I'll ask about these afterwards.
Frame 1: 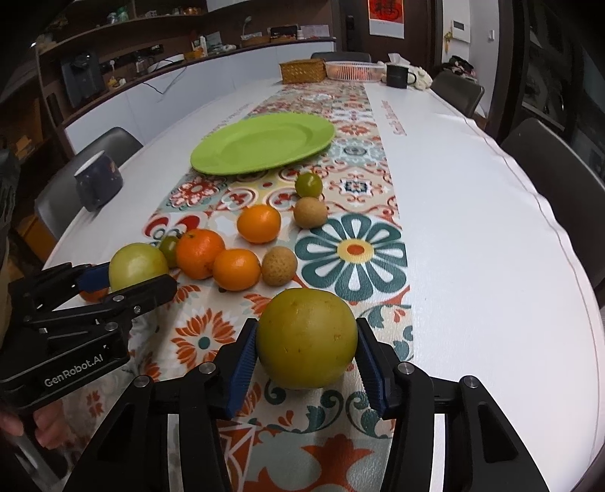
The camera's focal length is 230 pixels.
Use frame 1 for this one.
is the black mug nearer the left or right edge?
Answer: Right.
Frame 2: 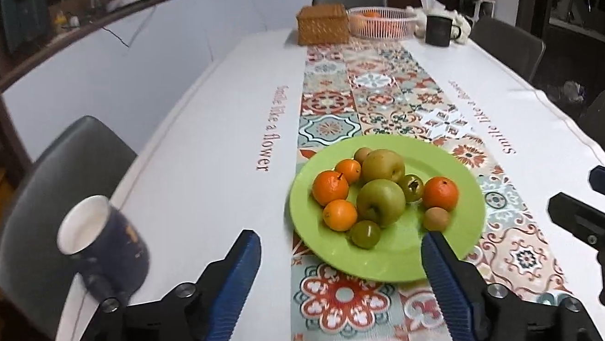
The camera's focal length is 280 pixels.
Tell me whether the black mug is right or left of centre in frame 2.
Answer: Right.
